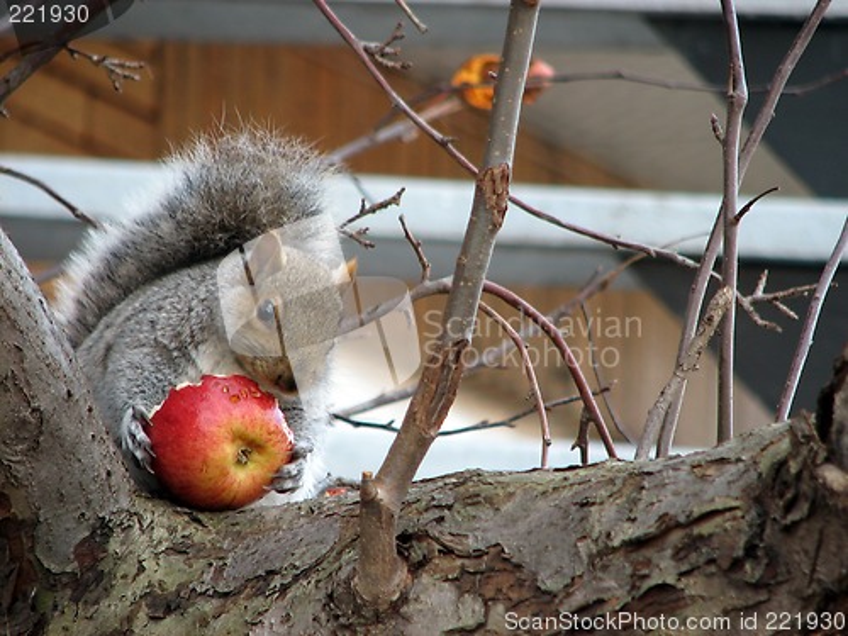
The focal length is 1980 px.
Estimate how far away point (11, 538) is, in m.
0.821
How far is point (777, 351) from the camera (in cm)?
144.4
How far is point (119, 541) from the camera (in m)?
0.830
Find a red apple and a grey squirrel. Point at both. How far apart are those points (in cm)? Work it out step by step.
Red apple: pixel (219, 443), depth ≈ 89.1 cm
Grey squirrel: pixel (199, 299), depth ≈ 108.9 cm
Gap across the image ≈ 7.4 cm
Depth gap = 108.9 − 89.1 = 19.8 cm
Distance = √(gap across the image² + depth gap²) = √(7.4² + 19.8²) = 21.1 cm
